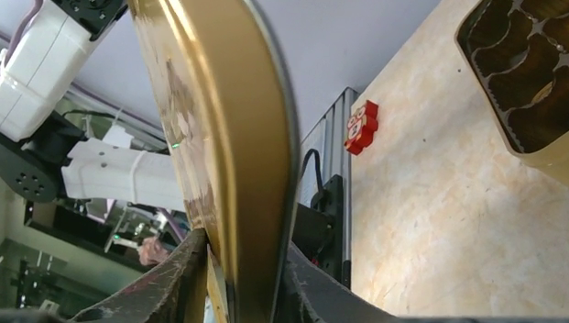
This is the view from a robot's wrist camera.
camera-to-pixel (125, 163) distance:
17.7 inches
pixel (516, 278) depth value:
10.3 inches
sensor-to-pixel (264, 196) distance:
2.7 inches
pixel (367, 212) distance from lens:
18.4 inches
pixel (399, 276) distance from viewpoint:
14.4 inches
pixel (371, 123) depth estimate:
21.5 inches
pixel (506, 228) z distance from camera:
11.3 inches
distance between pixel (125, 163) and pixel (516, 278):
15.3 inches
